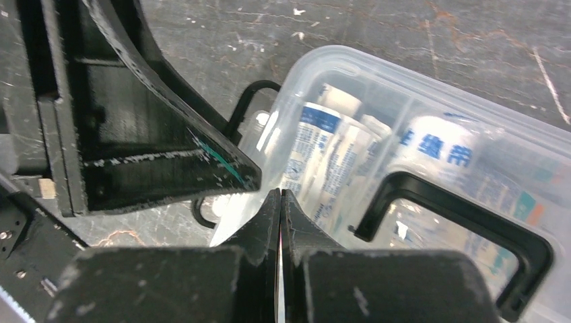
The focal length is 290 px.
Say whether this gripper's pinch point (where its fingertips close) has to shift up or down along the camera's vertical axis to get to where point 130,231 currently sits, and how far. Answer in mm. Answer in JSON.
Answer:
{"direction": "down", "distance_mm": 62}

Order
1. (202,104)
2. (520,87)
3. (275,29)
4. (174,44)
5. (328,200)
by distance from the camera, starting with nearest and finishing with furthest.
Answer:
(328,200)
(202,104)
(520,87)
(275,29)
(174,44)

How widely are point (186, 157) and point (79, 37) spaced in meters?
0.06

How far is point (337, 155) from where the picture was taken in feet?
0.49

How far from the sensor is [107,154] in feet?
0.40

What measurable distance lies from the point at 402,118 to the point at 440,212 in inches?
1.88

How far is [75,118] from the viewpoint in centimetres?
10.7

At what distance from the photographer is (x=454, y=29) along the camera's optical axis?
257 millimetres

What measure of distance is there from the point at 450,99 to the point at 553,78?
0.18 m

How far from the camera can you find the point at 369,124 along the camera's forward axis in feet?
0.48

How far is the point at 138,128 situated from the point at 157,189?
0.03m

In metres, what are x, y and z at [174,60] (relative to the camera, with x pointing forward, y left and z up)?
(0.325, 0.123, 0.114)

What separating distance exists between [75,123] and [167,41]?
0.26 m

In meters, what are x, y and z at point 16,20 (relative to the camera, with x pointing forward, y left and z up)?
(0.097, 0.090, 0.048)

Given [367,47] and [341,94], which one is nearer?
[341,94]

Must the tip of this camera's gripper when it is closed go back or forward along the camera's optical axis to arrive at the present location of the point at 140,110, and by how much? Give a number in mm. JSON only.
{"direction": "back", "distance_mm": 29}

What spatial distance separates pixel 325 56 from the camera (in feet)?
0.51

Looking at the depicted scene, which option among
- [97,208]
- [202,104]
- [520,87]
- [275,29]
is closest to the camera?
[97,208]

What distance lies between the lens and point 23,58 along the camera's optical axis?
0.333ft

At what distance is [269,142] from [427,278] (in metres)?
0.13

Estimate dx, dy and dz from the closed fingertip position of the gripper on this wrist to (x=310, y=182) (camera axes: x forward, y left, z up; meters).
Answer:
(0.006, -0.015, 0.006)

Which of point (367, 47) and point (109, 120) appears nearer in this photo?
point (109, 120)

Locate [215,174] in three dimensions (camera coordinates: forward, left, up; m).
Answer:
(0.143, 0.034, -0.006)

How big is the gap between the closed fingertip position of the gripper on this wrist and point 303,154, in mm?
26

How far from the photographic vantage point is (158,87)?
117 millimetres

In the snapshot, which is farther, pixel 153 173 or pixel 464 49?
pixel 464 49

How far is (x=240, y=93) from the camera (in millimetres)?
305
